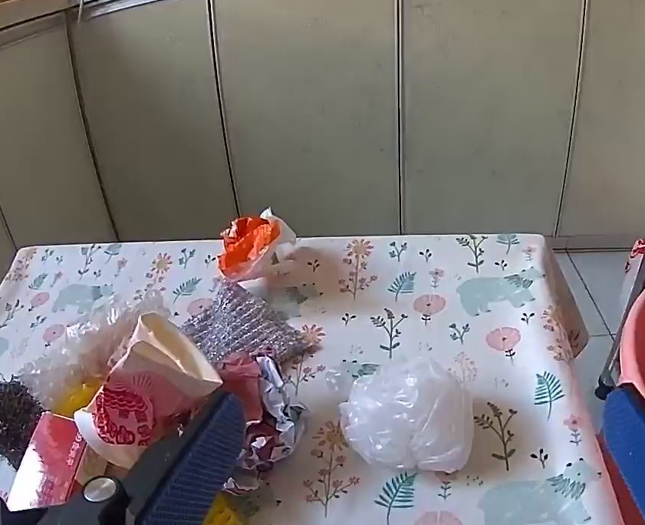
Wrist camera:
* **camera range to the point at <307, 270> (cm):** 37.2
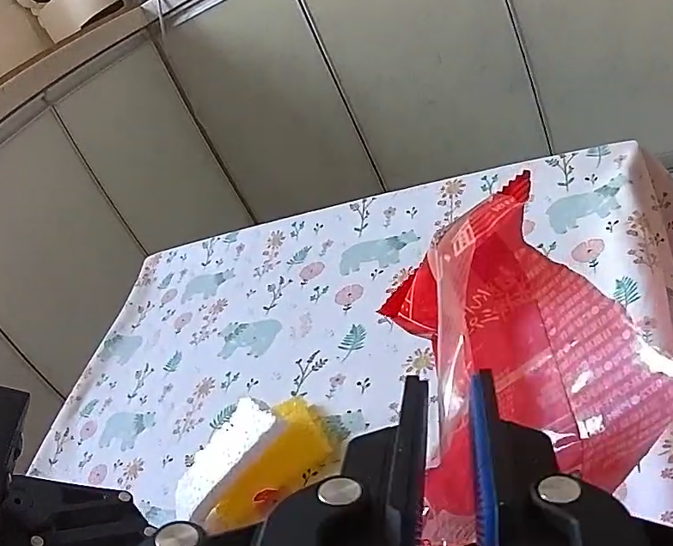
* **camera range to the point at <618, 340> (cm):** 13.4
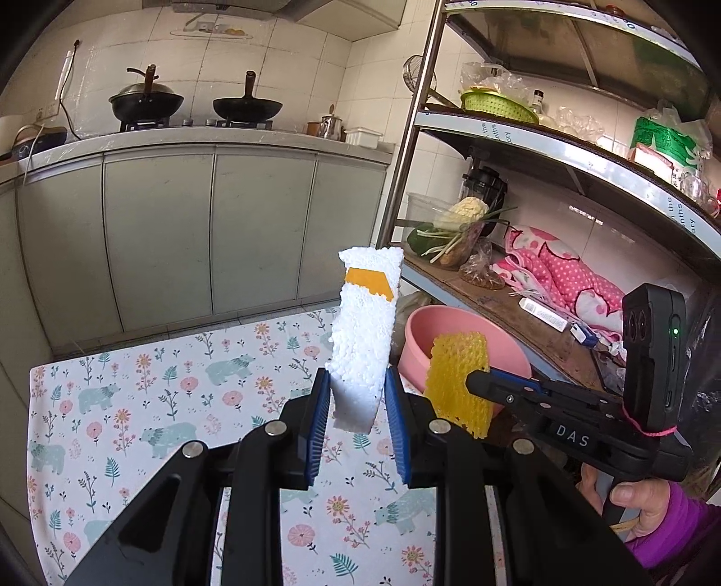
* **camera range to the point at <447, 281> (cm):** 61.5
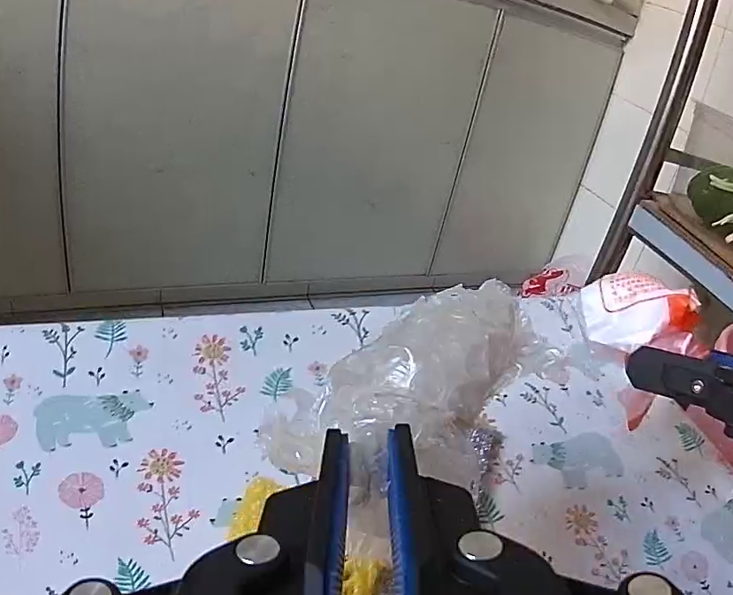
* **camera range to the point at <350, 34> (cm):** 87.2
